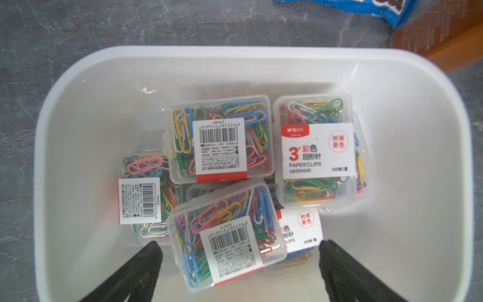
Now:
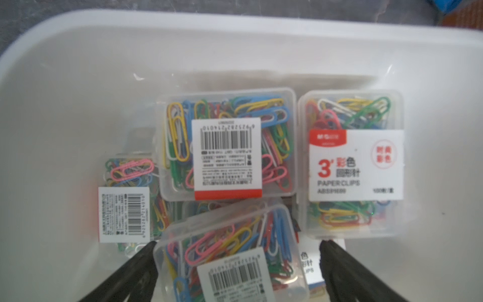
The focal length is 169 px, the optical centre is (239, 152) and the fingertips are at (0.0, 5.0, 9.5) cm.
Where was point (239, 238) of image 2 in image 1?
[232, 211]
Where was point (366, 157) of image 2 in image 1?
[325, 144]
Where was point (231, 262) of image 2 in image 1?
[225, 228]
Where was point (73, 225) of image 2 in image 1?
[99, 209]
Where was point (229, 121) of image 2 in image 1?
[220, 121]
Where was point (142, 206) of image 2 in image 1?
[154, 193]
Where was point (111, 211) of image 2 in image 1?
[129, 197]
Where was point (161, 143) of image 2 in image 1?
[169, 140]
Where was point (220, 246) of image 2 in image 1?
[217, 217]
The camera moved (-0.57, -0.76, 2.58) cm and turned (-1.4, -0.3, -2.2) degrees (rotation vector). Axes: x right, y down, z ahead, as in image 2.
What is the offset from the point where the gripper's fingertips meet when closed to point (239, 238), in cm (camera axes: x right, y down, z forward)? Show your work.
In image 1: (232, 211)
Lens distortion: small
Without the rotation = (232, 211) rotated by (1.4, 0.3, 2.2) degrees = (231, 206)
Parallax in y = 206 - 238 = -32 px
Pixels from centre = 206 - 152 = 54 px
Depth = (focal length * move down - pixels from centre * move ahead) / parallax = (169 * (-0.76) - 54 * 2.58) / (-32) = (-128.44 - 139.32) / (-32) = -267.76 / (-32) = 8.4 cm
Right of the camera ≈ 0.0 cm
Down from the camera ≈ 4.0 cm
Offset = (right, down, depth) - fingertips = (0.0, 4.0, 8.4) - (0.0, 5.0, 9.5) = (0.0, -1.0, -1.1) cm
If I closed now, would that point be between the fingertips? maybe
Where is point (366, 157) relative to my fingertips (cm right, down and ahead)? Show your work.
In image 1: (325, 144)
Lens distortion: small
Without the rotation = (325, 144) rotated by (1.4, 0.3, 2.2) degrees = (327, 143)
Parallax in x = 327 - 366 = -39 px
Pixels from centre = 327 - 239 = 88 px
Depth = (focal length * move right - pixels from centre * move ahead) / parallax = (169 * (-0.57) - 88 * 2.58) / (-39) = (-96.33 - 227.04) / (-39) = -323.37 / (-39) = 8.3 cm
Right of the camera = (x - centre x) * depth / focal length = (366 - 239) * 8.3 / 169 = 6.2 cm
Down from the camera = (y - centre y) * depth / focal length = (157 - 152) * 8.3 / 169 = 0.2 cm
Offset = (right, down, depth) - fingertips = (6.2, 0.2, 8.3) - (0.0, 5.0, 9.5) = (6.2, -4.8, -1.2) cm
If I closed now, would that point be between the fingertips? no
